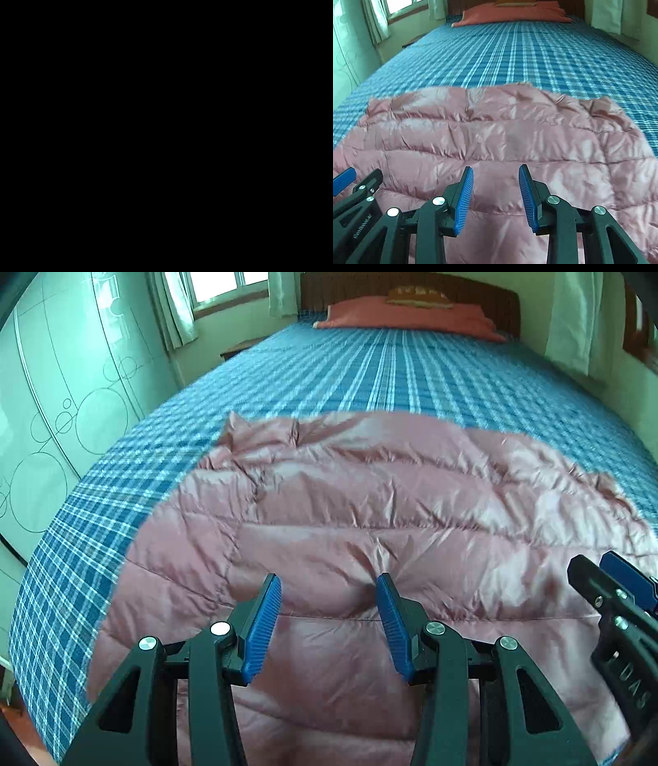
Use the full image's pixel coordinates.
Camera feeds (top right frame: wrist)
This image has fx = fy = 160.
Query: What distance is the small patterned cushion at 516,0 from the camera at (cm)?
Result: 94.7 cm
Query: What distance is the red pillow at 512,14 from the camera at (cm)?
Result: 97.6 cm
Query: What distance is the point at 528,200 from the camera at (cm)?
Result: 8.3 cm
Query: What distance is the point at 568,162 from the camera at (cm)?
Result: 17.4 cm
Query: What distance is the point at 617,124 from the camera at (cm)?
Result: 19.7 cm
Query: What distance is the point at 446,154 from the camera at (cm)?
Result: 19.7 cm
